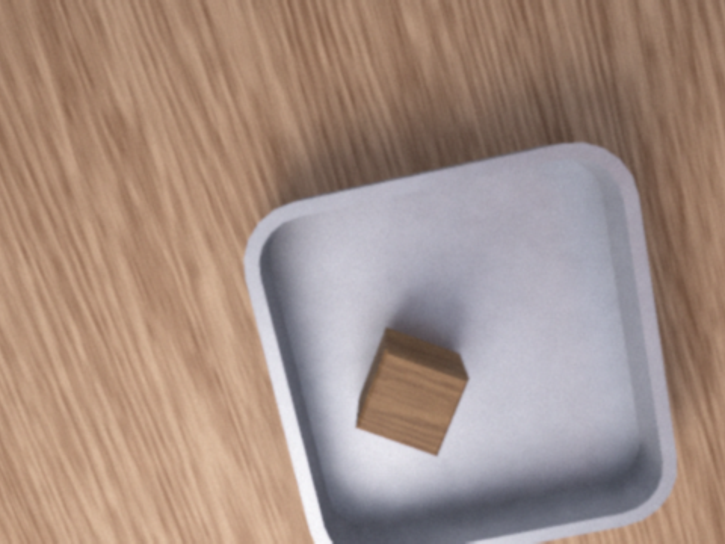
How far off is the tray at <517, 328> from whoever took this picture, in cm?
24.8 cm.

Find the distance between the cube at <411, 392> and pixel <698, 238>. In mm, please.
127 mm.

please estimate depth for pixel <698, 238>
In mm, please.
243 mm.

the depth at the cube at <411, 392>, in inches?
8.7 in.

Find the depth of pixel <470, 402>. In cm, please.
25.4 cm.

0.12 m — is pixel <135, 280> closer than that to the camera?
No.

